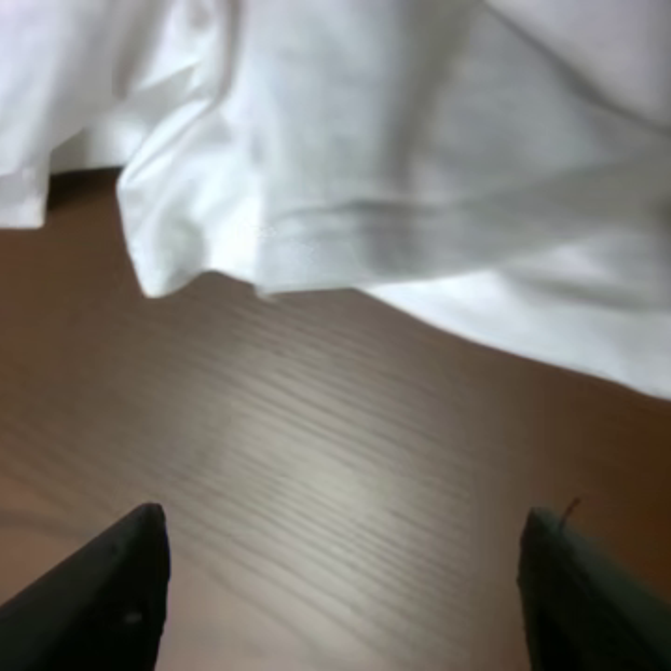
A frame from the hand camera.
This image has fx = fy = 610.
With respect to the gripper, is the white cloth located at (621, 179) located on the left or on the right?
right

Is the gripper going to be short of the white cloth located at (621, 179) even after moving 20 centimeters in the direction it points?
nope

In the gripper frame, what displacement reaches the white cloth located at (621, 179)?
right 8.1 centimeters, up 3.8 centimeters, forward 10.8 centimeters

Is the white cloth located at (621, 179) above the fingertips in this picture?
yep

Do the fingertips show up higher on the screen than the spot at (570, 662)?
yep

